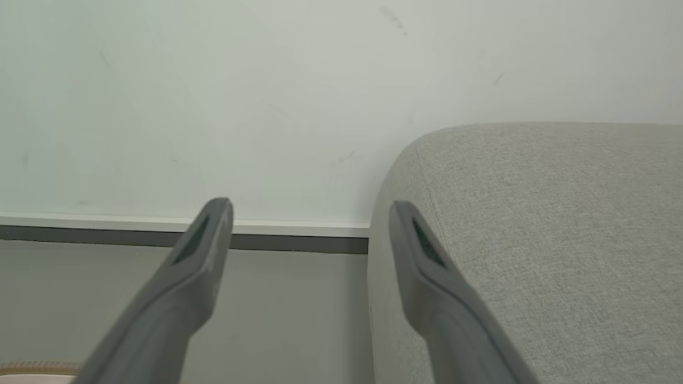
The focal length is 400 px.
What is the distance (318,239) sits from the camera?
77.1 centimetres

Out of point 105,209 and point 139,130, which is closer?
point 139,130

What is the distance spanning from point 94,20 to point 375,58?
0.413m

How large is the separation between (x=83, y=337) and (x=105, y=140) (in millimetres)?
325

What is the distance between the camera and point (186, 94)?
0.612m

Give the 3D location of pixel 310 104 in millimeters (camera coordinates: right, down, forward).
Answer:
(-50, -136, 622)

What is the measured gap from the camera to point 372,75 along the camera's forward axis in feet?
1.954

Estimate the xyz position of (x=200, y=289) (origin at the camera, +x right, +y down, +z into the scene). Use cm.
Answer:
(-3.0, 2.1, 8.3)

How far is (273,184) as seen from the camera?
27.84 inches

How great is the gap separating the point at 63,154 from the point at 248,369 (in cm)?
49.5

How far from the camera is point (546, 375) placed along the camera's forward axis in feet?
0.744

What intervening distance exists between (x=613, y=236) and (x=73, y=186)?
816 mm

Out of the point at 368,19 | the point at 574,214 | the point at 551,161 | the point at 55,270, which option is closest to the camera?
the point at 574,214

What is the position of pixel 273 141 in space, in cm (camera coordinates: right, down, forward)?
(-11.5, -8.4, 65.9)

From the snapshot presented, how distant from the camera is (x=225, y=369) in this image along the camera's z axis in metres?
0.579

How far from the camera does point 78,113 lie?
0.630 meters

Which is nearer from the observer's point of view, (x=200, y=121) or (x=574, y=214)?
(x=574, y=214)

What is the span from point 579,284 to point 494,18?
1.356 ft

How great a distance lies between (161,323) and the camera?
7.2 cm

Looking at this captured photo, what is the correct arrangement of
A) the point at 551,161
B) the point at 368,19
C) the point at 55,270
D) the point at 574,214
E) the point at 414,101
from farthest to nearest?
the point at 55,270, the point at 414,101, the point at 368,19, the point at 551,161, the point at 574,214

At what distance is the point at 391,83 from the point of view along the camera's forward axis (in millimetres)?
603

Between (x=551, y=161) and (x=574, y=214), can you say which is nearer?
(x=574, y=214)

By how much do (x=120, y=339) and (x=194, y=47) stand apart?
587mm
